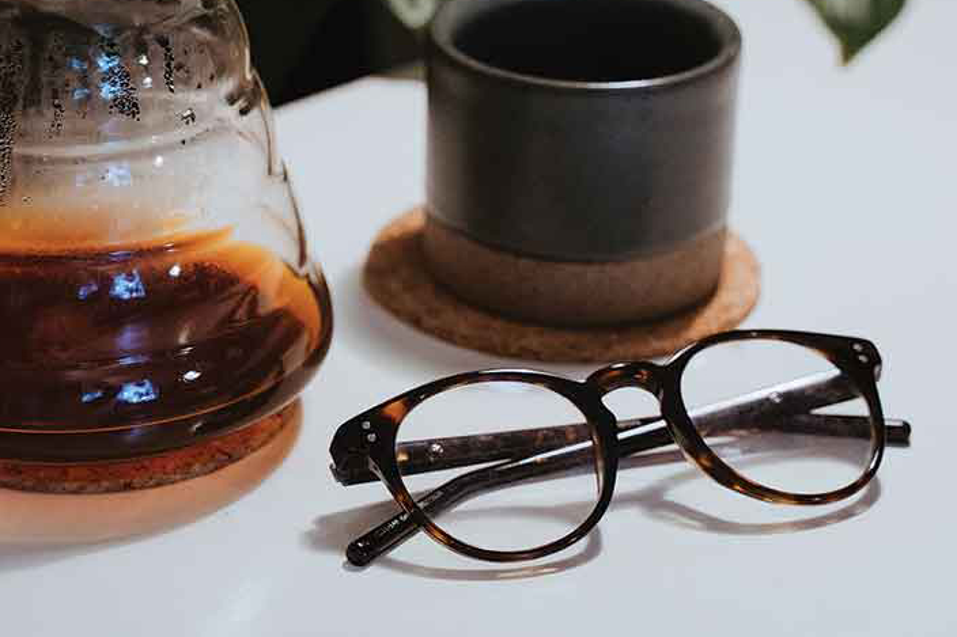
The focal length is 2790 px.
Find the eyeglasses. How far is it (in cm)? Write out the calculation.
Pixel: (585, 440)
Endpoints: (340, 481), (878, 399)
Size in pixels = √((878 - 340)² + (481 - 399)²) = 544 px
Actual size ≈ 13.5 cm
Depth = focal length × actual size / size in pixels = 2790 × 13.5 / 544 = 69.2 cm
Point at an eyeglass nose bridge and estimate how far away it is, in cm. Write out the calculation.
Pixel: (628, 378)
Endpoints: (586, 378), (661, 378)
Size in pixels = 661 - 586 = 75 px
Actual size ≈ 1.8 cm
Depth = focal length × actual size / size in pixels = 2790 × 1.8 / 75 = 67.0 cm
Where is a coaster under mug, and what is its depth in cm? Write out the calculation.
Pixel: (543, 341)
Endpoints: (369, 292), (738, 322)
Size in pixels = √((738 - 369)² + (322 - 292)²) = 370 px
Actual size ≈ 10.1 cm
Depth = focal length × actual size / size in pixels = 2790 × 10.1 / 370 = 76.2 cm
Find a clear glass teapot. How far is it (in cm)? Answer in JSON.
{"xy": [52, 177], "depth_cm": 66.2}
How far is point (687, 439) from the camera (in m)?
0.684
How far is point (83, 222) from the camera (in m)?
0.661
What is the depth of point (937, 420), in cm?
71.7
